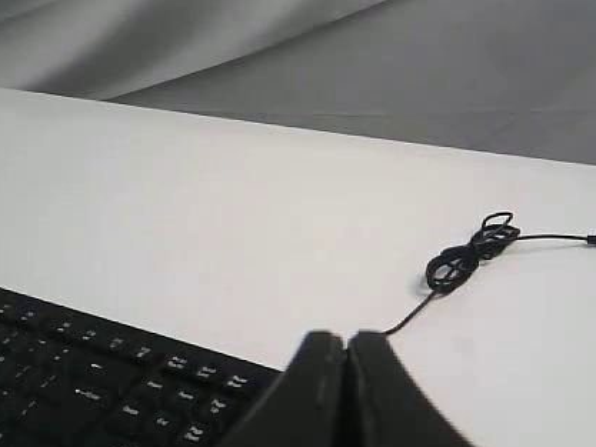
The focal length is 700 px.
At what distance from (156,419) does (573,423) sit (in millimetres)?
201

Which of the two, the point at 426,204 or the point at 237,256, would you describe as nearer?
the point at 237,256

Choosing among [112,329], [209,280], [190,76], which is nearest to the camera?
[112,329]

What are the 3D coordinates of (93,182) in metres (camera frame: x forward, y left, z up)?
(0.609, 0.173, 0.035)

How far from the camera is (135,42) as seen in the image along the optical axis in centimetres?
99.5

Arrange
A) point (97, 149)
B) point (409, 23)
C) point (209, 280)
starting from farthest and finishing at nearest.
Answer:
point (409, 23), point (97, 149), point (209, 280)

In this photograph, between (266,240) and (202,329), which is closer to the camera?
(202,329)

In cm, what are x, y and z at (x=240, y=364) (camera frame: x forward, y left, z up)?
(36.6, 2.9, -7.3)

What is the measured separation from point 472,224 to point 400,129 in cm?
43.1

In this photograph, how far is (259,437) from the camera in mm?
80

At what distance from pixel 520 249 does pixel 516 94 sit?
0.42 meters

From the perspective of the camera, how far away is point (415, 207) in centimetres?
53.7

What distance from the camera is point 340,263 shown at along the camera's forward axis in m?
0.48

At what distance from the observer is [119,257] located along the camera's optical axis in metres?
0.50

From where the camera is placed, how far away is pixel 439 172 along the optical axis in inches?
23.18

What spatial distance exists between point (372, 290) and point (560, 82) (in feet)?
1.64

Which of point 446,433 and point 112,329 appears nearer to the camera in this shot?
point 446,433

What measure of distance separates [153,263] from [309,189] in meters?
0.15

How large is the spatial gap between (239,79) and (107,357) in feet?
2.12

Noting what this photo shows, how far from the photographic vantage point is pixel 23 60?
1.07 m

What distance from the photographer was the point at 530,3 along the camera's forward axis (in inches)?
31.07

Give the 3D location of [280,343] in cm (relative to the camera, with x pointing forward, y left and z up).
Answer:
(40.6, 1.0, -6.9)

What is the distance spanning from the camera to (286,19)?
90.1 centimetres
